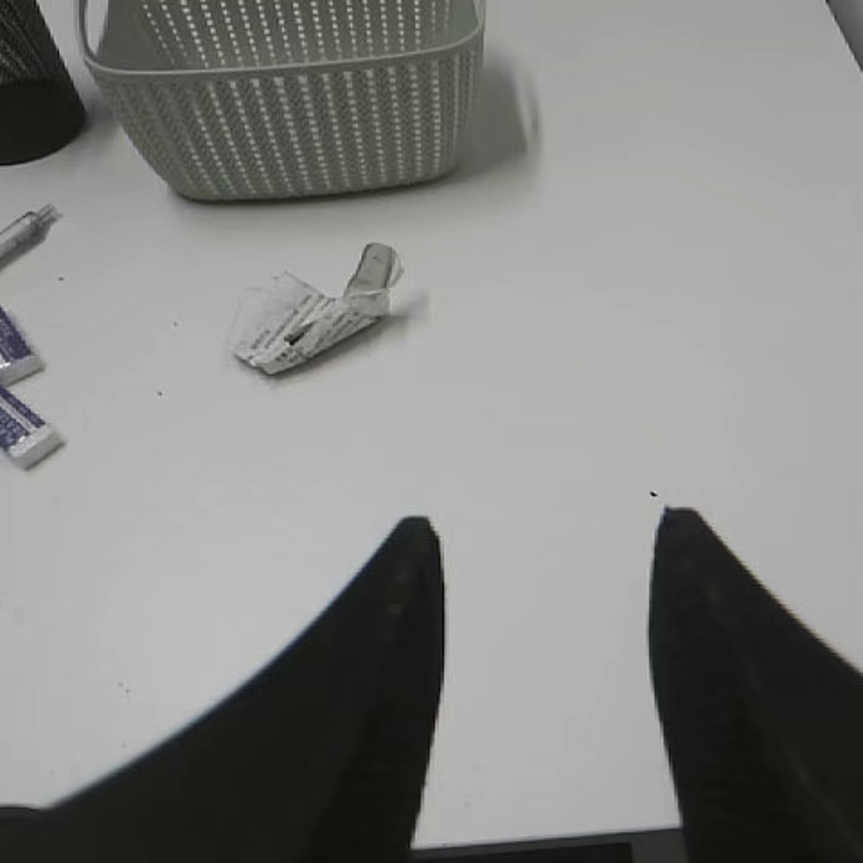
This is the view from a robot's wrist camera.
1. After going 0.7 meters forward, am I still short of the paper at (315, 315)?
no
2. If the end effector travels 0.6 meters straight along where it's pointed, does it stop short of the basket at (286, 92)?
no
3. how much to move the arm left or right and up or down so it lines up with the basket
0.126 meters to the left, 0.029 meters up
4. How far do the fingertips need to slide left or right to match up with the paper?
0.109 meters to the left
